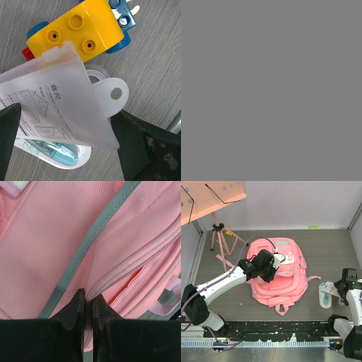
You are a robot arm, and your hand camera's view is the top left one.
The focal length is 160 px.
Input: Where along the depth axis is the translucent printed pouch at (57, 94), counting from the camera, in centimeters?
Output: 11.3 centimeters.
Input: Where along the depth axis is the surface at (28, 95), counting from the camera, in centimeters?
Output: 12.9 centimeters.
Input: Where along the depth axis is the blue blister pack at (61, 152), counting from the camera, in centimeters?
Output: 21.1 centimeters.
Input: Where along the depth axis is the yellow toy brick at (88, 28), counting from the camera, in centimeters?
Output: 9.8 centimeters.
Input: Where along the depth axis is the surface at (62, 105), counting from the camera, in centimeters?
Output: 11.6 centimeters.
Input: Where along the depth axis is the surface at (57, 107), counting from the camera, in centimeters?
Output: 11.9 centimeters.
